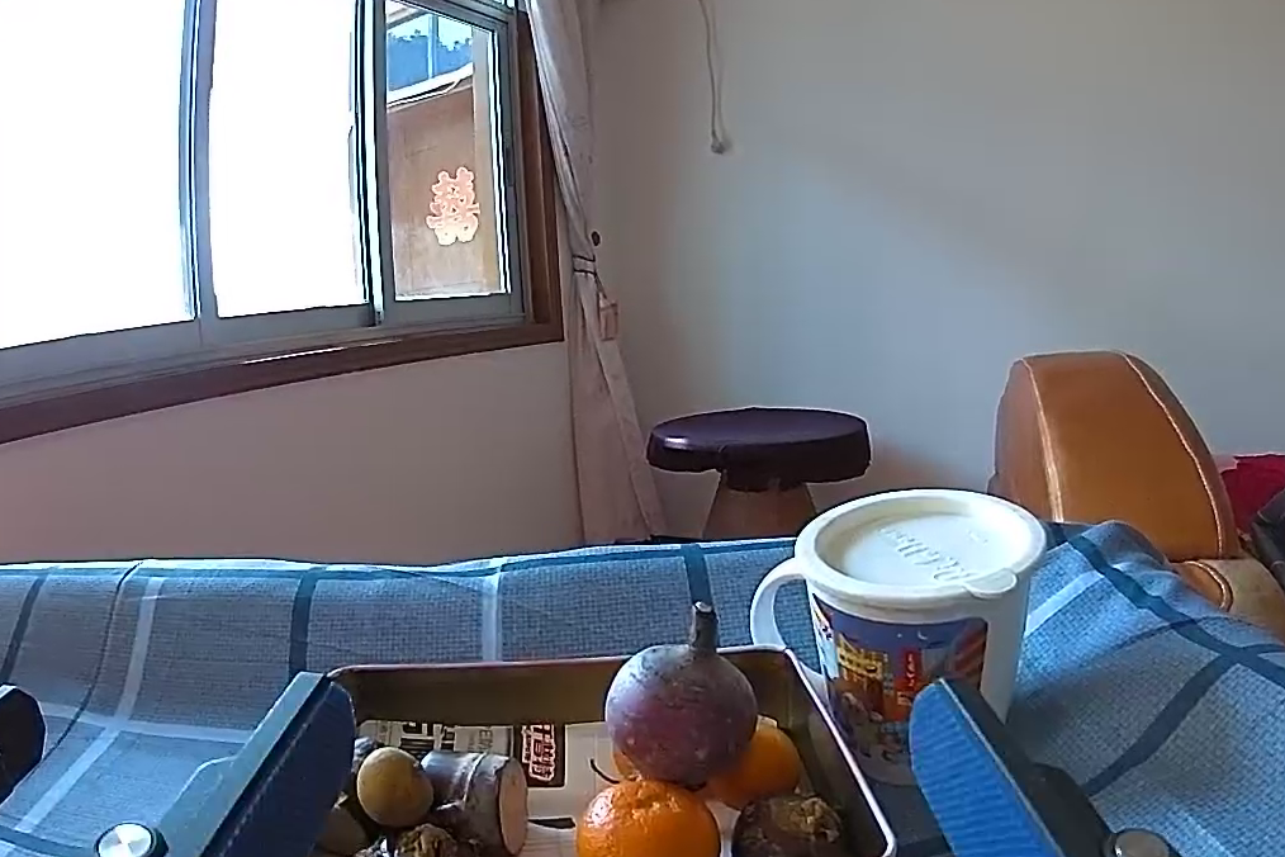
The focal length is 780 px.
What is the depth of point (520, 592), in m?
0.390
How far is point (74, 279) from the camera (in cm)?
116.7
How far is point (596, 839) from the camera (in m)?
0.228
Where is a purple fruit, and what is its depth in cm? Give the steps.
Location: (679, 702)
Edge pixels: (641, 651), (734, 762)
Size in pixels = sqrt((734 - 641)^2 + (762 - 651)^2) = 145 px
Real size ≈ 4.9 cm
Distance = focal length * real size / size in pixels = 780 * 4.9 / 145 = 26.4 cm
